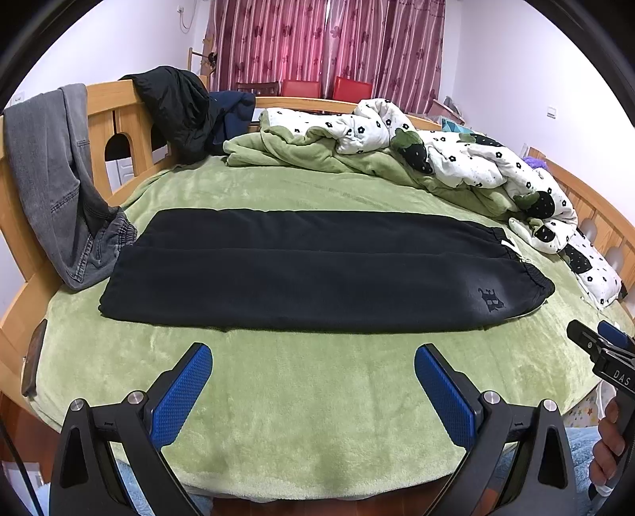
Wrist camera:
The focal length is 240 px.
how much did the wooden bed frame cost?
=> can't tell from the photo
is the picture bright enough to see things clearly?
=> yes, the room is brightly lit and things are easy to make out.
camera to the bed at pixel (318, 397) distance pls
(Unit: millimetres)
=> 248 mm
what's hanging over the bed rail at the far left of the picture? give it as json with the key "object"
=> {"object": "grey jeans"}
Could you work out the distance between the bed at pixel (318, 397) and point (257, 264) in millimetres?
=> 218 mm
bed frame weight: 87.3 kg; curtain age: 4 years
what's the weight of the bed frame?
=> 87.3 kg
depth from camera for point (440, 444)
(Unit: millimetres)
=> 205 mm
